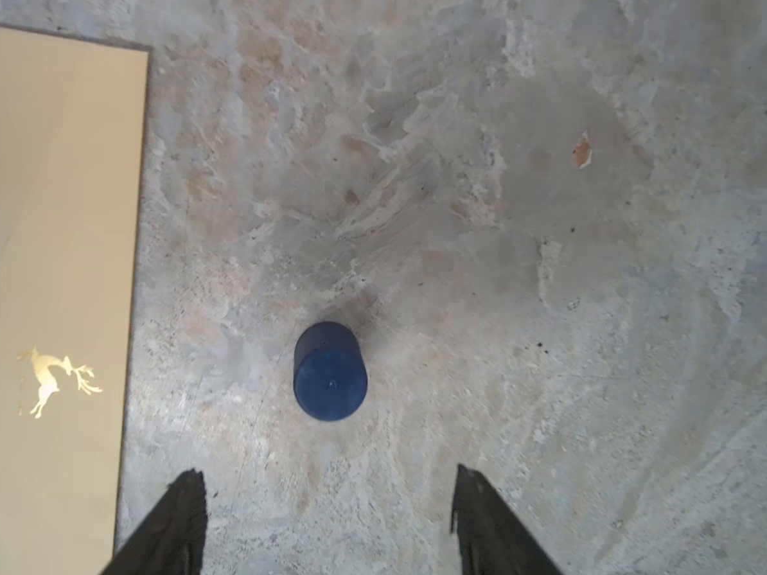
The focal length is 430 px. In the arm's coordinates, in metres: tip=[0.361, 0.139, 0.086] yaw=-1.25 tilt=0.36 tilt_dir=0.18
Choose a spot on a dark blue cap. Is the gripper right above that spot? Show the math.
Dark blue cap: at (331, 374)
Spot straight below the gripper: (316, 397)
Gap right in the picture ≈ 0.005 m
Gap up in the picture ≈ 0.008 m
Picture right, in the arm's axes = (cos(yaw), sin(yaw)) = (cos(-1.25), sin(-1.25)) = (0.315, -0.949)
Picture up, in the arm's axes = (-sin(yaw), cos(yaw)) = (0.949, 0.315)
Move = gap right × picture right + gap up × picture up = 0.005 × (0.315, -0.949) + 0.008 × (0.949, 0.315) = (0.009, -0.002) m
Target = tip + move = (0.361, 0.139) + (0.009, -0.002) = (0.370, 0.137) m
Length of the move = √(0.009² + (-0.002)²) = 0.009 m
Lined up (within 0.02 m)? 0.009 < 0.02, so yes
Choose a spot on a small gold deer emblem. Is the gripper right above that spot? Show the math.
Small gold deer emblem: at (40, 360)
Spot straight below the gripper: (316, 397)
Gap right in the picture ≈ -0.101 m
Gap up in the picture ≈ 0.007 m
Picture right, in the arm's axes = (cos(yaw), sin(yaw)) = (cos(-1.25), sin(-1.25)) = (0.315, -0.949)
Picture up, in the arm's axes = (-sin(yaw), cos(yaw)) = (0.949, 0.315)
Move = gap right × picture right + gap up × picture up = -0.101 × (0.315, -0.949) + 0.007 × (0.949, 0.315) = (-0.025, 0.098) m
Target = tip + move = (0.361, 0.139) + (-0.025, 0.098) = (0.336, 0.237) m
Length of the move = √((-0.025)² + 0.098²) = 0.101 m
Lined up (within 0.02 m)? 0.101 ≥ 0.02, so no
